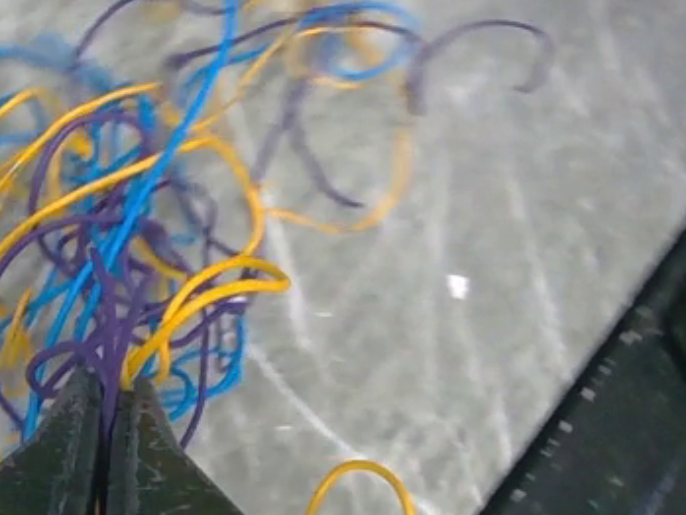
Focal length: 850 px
What's the depth of point (400, 179) in this frame (cm)? A rough figure will do. Say it as you would aloud. -> Thirty-five centimetres.
please estimate depth for point (148, 30)
Measure in cm. A rough figure will do. Say it as you would aloud. -> Twenty-nine centimetres.
What's the distance between point (400, 179) and point (205, 213) (cm)? A rough figure will do. Say it as you would aloud. -> Nine centimetres.
Which one is deeper in the image, point (205, 213) or point (555, 205)? -> Point (555, 205).
How far does the camera sit from point (405, 360) (cm)? A rough figure will do. Say it as you would aloud. -> Thirty-four centimetres.
distance from point (555, 205) to point (647, 352) (cm)? A rough figure will do. Say it as you would aloud. -> Nine centimetres.
the depth at point (44, 205) (cm)? A rough figure will do. Say it as you would aloud. -> Twenty-six centimetres.
Estimate how far from the lens point (647, 352) is. Measure in cm. A rough figure will do. Say it as you would aloud. -> Forty-three centimetres.
